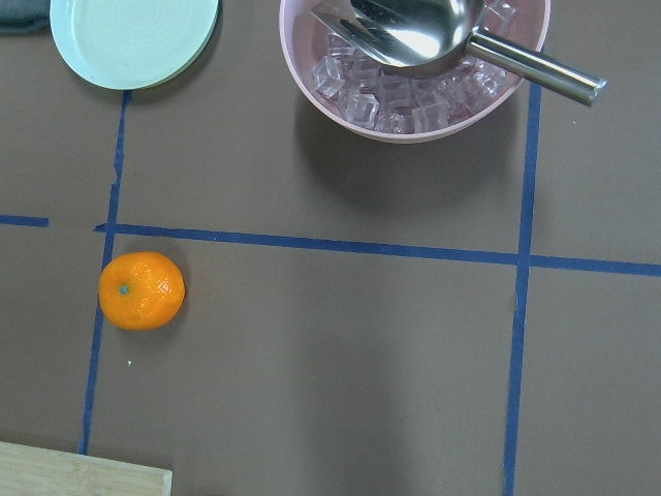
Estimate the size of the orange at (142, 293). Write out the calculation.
Actual size: about 7.0 cm
Opposite edges: (142, 252), (142, 330)
Apparent size = 330 - 252 = 78 px
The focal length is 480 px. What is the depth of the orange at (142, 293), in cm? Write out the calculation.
Distance from the camera = focal length * actual size / apparent size = 480 * 7.0 / 78 = 43.1 cm
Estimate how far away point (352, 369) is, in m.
0.439
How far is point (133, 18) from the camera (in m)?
0.499
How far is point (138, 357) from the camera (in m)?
0.474
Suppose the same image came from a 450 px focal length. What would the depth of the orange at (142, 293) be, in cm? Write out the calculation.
Distance from the camera = focal length * actual size / apparent size = 450 * 7.0 / 78 = 40.4 cm
